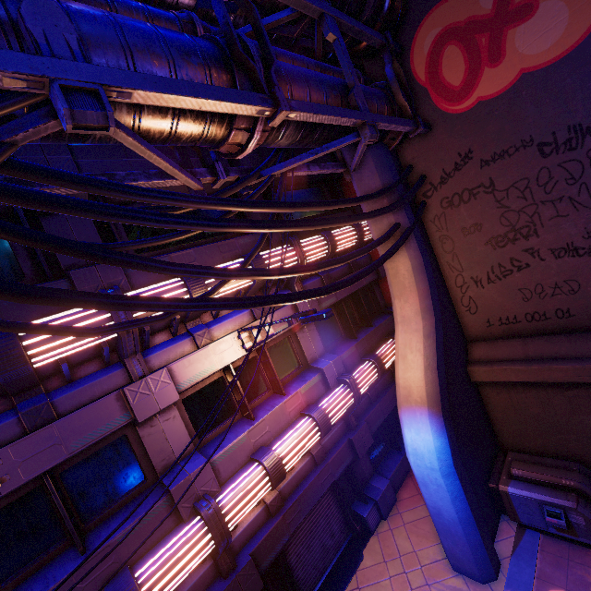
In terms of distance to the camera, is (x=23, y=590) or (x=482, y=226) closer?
(x=23, y=590)

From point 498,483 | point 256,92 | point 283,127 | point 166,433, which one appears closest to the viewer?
point 256,92

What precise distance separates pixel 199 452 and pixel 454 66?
11.3 meters

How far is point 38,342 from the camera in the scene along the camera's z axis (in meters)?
4.78

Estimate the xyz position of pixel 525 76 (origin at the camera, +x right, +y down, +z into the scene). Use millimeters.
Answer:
(5129, -4882, 6578)

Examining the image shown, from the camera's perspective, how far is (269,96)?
409 centimetres

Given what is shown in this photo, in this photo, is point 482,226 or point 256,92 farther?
point 482,226

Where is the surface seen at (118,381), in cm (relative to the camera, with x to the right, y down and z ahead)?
(-363, 177, 607)

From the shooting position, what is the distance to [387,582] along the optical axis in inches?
310

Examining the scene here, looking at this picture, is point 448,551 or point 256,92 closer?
point 256,92

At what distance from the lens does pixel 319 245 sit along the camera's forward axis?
31.8 feet

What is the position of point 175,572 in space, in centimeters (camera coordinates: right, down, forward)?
(-215, 500, 532)

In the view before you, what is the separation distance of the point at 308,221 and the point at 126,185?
8.71 ft

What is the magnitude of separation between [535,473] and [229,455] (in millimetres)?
7799

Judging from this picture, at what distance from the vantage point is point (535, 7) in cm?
616

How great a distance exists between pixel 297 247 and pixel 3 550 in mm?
8541

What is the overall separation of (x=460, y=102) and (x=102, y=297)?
29.8 feet

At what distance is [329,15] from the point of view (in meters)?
5.73

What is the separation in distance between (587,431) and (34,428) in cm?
1231

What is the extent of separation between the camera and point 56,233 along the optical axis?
6.02 meters

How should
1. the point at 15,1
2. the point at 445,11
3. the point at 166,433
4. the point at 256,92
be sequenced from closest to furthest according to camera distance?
the point at 15,1 < the point at 256,92 < the point at 166,433 < the point at 445,11

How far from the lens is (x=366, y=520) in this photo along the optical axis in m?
9.25

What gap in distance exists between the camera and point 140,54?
10.8 ft
